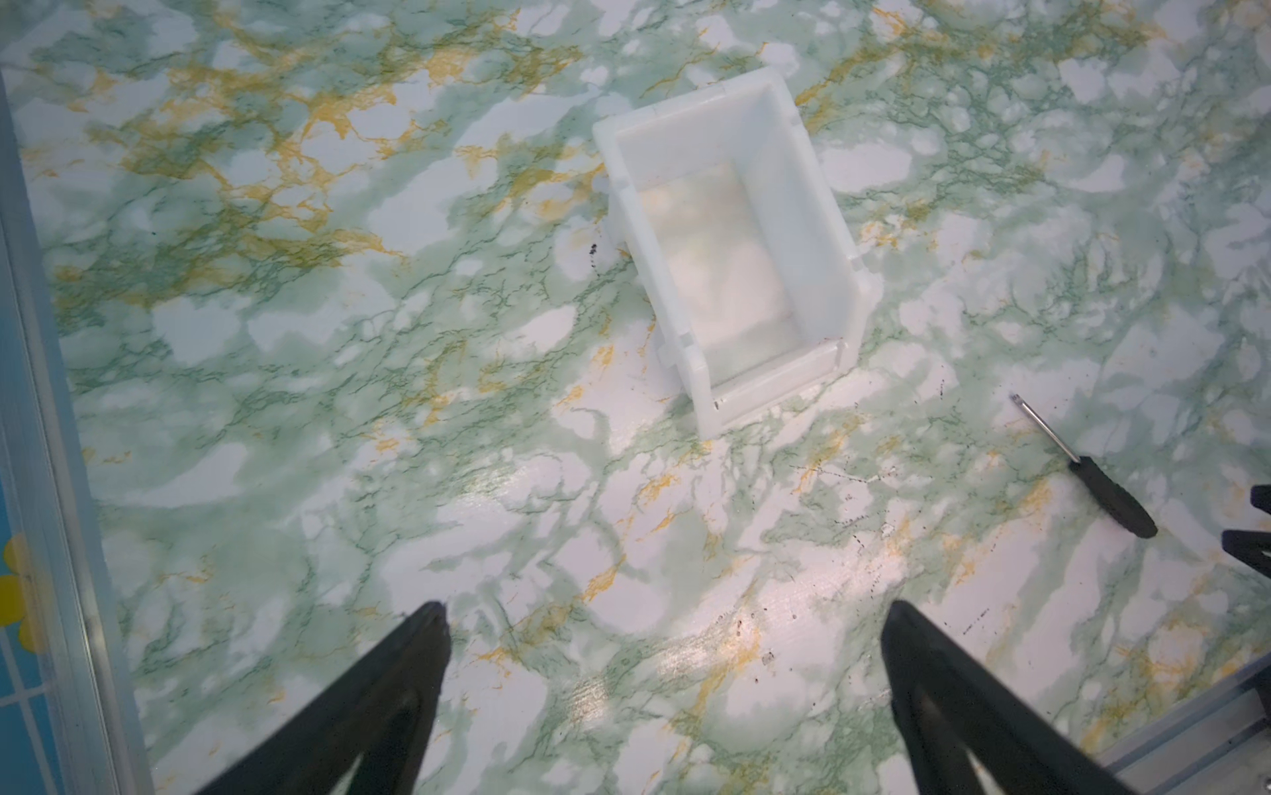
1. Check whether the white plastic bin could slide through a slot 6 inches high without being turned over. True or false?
true
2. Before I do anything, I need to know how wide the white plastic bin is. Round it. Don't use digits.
five inches
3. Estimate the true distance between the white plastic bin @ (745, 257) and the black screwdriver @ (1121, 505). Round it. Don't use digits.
fourteen inches
